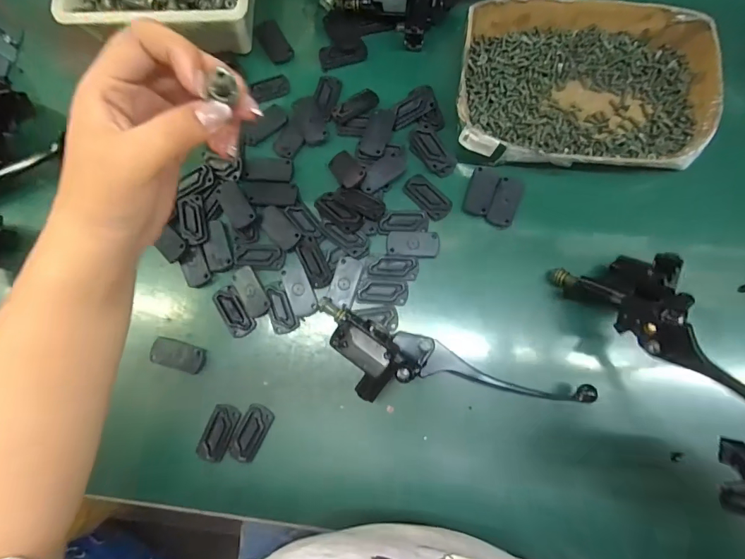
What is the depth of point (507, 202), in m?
0.40
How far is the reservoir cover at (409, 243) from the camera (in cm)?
39.2
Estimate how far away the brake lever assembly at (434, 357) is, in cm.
34.6
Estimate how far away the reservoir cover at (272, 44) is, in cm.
44.4
